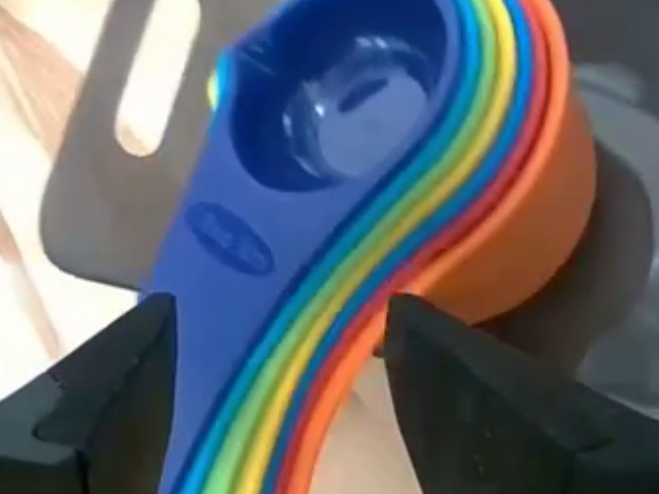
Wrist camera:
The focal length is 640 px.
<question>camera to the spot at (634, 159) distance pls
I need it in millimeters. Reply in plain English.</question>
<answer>Estimated at 173 mm.</answer>
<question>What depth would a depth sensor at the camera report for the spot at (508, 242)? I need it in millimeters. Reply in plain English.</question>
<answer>Close to 137 mm.</answer>
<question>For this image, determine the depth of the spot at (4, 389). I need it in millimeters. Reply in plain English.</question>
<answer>The camera is 286 mm from the spot at (4, 389).</answer>
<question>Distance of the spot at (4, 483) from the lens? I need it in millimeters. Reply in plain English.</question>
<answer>About 41 mm.</answer>
